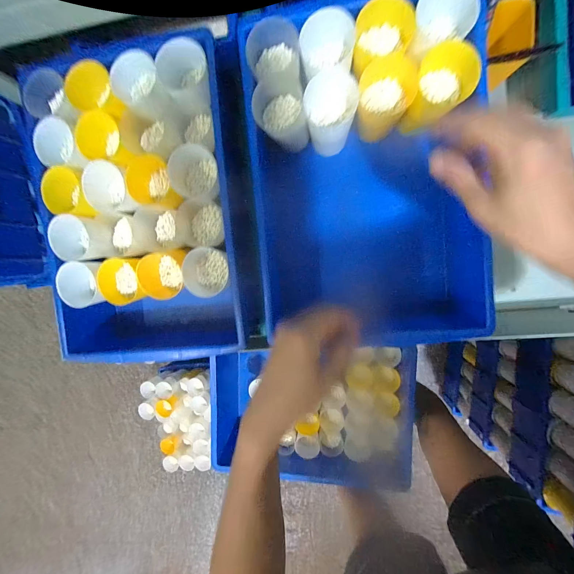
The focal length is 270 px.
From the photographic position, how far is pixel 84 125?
0.357 m

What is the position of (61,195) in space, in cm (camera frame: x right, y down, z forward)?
(-31.6, -12.9, 37.2)

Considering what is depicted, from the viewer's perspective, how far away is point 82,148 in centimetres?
35.4

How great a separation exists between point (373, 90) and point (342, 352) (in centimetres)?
32.0

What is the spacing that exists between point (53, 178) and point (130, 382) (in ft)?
3.512

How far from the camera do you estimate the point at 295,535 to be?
1117mm

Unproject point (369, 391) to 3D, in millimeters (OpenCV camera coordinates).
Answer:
(208, 262, 669)

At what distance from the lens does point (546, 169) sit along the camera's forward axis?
0.179 meters

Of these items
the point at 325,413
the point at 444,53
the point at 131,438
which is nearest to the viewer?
the point at 444,53

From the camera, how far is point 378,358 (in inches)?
25.90

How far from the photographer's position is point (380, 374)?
25.96 inches

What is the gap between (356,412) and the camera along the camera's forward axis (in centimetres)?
67.9

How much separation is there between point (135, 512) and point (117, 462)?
231 millimetres

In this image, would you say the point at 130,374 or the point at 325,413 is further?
the point at 130,374

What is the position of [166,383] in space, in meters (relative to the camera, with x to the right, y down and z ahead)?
(-0.423, 0.339, 0.934)

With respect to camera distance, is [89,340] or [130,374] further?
[130,374]

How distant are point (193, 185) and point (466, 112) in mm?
358

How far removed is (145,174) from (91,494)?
1551 millimetres

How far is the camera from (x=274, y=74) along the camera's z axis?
0.339 metres

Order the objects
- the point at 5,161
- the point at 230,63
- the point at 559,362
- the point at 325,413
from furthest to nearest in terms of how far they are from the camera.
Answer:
1. the point at 325,413
2. the point at 559,362
3. the point at 5,161
4. the point at 230,63

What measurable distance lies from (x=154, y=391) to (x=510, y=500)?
0.979m

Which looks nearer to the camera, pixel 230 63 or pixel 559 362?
pixel 230 63

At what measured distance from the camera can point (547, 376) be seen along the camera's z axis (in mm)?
562
